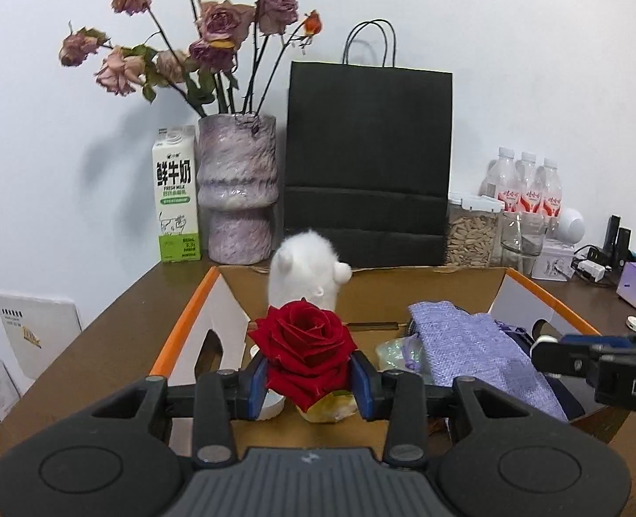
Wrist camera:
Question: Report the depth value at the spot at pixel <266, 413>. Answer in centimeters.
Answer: 21.1

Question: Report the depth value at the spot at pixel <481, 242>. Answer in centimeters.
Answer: 51.6

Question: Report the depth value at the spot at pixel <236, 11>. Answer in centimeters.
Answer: 32.0

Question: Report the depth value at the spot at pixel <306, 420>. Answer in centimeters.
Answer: 22.0

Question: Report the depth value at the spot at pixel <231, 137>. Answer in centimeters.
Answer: 44.9

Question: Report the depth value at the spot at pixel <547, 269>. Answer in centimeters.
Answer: 50.2

